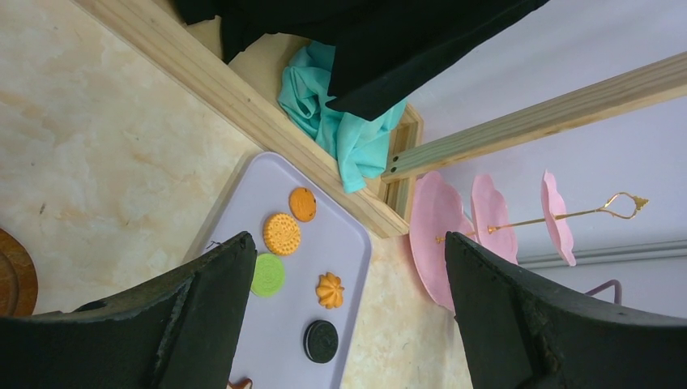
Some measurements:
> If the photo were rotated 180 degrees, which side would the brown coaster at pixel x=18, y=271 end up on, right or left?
right
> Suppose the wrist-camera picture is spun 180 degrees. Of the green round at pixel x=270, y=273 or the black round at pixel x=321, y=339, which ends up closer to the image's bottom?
the green round
